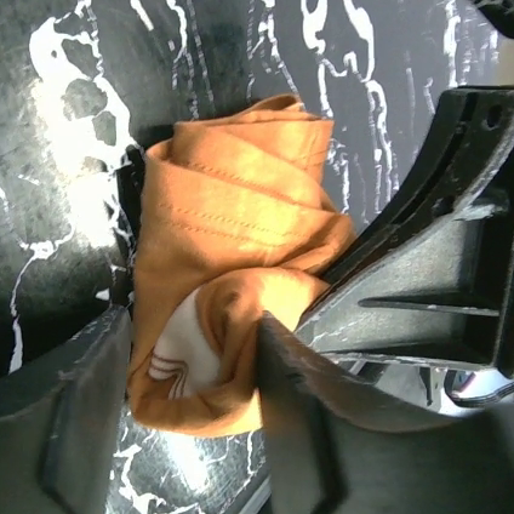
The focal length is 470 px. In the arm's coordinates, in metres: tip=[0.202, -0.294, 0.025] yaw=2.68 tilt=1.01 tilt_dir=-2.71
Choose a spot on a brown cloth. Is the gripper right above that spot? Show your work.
Brown cloth: pixel (240, 232)
Spot straight below the gripper: (189, 322)
Error right in the picture: about 0.011 m
Error up in the picture: about 0.029 m
Picture right, in the arm's axes = (cos(yaw), sin(yaw)) = (cos(2.68), sin(2.68)) = (-0.895, 0.445)
Picture up, in the arm's axes = (-sin(yaw), cos(yaw)) = (-0.445, -0.895)
Move = error right * picture right + error up * picture up = 0.011 * (-0.895, 0.445) + 0.029 * (-0.445, -0.895) = (-0.023, -0.021) m
Goal = tip + move = (0.202, -0.294) + (-0.023, -0.021) = (0.179, -0.315) m
Length of the move = sqrt((-0.023)^2 + (-0.021)^2) = 0.031 m
Lined up (within 0.02 m)? 0.031 >= 0.02, so no
